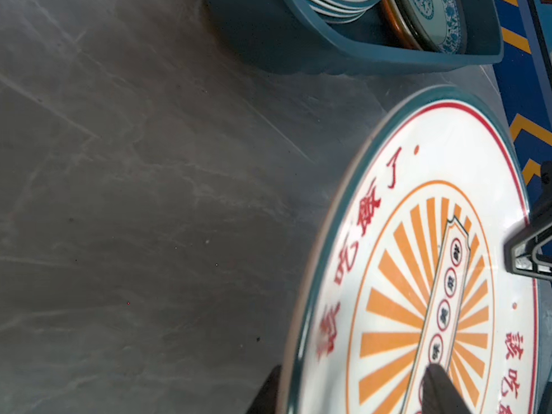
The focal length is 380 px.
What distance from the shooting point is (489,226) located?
163 mm

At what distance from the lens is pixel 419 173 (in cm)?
12.2

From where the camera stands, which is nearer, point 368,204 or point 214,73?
point 368,204

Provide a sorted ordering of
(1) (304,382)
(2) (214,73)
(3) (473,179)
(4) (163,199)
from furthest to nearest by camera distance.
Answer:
(2) (214,73)
(4) (163,199)
(3) (473,179)
(1) (304,382)

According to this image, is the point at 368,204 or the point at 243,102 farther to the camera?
the point at 243,102

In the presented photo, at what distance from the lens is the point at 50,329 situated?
16.0cm

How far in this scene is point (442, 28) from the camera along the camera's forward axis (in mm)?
371

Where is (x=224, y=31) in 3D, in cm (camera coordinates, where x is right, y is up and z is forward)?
(-2.7, 9.2, 21.3)

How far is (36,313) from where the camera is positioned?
0.159m

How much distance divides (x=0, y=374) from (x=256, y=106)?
154 millimetres

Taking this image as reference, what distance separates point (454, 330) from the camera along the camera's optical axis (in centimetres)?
14.8

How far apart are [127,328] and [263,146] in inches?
4.33

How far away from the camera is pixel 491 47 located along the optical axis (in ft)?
1.207

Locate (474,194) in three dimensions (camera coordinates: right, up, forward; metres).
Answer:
(0.087, 0.005, 0.151)

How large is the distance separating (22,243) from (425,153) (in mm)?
146

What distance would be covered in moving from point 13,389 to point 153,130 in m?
0.102

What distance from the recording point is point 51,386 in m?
0.158

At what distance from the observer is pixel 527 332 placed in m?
0.183

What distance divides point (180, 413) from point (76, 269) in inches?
2.83

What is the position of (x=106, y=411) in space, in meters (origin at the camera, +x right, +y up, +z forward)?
(-0.061, -0.071, 0.167)

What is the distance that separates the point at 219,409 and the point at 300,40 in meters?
0.166

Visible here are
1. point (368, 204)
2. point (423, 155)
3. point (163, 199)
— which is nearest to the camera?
point (368, 204)
